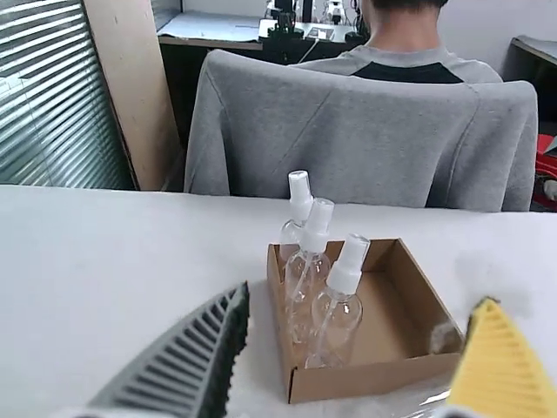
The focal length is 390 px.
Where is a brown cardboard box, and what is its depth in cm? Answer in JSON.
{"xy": [403, 308], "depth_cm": 42.3}
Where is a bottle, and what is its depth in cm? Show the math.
Position in the image: (337, 309)
Endpoints: (314, 299), (361, 304)
Span in the image = √((361 − 314)² + (304 − 299)²) = 47 px
Real span ≈ 3.8 cm
Depth = focal length × real span / span in the image = 390 × 3.8 / 47 = 31.5 cm
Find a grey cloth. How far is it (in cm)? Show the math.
Position in the image: (376, 143)
Endpoints: (192, 121), (534, 149)
Span in the image = √((534 − 192)² + (149 − 121)²) = 343 px
Real span ≈ 50.6 cm
Depth = focal length × real span / span in the image = 390 × 50.6 / 343 = 57.5 cm
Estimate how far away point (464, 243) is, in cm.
53.4
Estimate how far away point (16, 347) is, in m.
0.36
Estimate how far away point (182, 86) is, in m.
1.61
